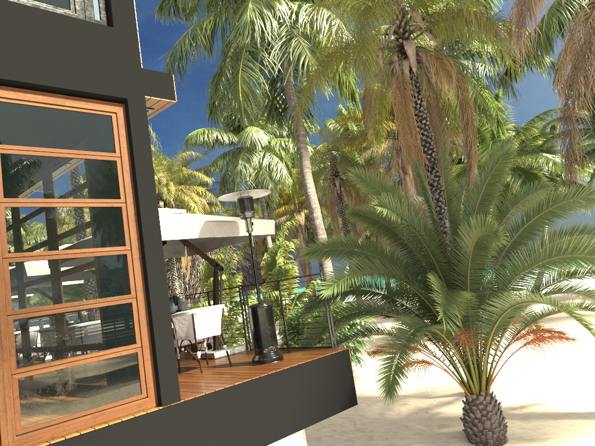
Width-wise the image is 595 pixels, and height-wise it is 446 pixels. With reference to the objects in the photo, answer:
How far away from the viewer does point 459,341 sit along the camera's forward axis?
7495 mm

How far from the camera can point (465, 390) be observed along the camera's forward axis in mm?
7766

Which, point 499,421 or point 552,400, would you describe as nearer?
point 499,421

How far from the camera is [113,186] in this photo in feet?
15.9

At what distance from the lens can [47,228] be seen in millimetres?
4354

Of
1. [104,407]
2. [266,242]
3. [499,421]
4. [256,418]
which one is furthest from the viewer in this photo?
[266,242]

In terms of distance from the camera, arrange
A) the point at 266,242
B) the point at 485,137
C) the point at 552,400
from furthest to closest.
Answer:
the point at 266,242
the point at 485,137
the point at 552,400

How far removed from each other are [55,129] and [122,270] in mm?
1385

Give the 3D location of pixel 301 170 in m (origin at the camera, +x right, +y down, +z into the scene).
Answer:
(0.11, -1.29, 15.51)

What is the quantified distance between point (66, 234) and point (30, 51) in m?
1.62

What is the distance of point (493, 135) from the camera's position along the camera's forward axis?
28.4 m

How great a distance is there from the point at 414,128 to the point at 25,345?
777cm

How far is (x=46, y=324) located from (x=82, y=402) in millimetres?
713

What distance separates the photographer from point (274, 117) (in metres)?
18.0

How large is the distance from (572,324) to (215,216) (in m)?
16.2

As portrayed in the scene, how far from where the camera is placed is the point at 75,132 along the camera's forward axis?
469 centimetres

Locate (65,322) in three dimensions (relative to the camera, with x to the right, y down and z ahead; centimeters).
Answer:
(-194, 91, 430)

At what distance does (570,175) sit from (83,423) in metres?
7.21

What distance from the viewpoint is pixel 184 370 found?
22.4 ft

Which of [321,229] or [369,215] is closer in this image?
[369,215]

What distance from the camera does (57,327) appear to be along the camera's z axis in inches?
167

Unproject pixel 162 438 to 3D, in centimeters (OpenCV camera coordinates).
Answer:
(-121, 202, 460)

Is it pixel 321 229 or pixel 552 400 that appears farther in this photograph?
pixel 321 229
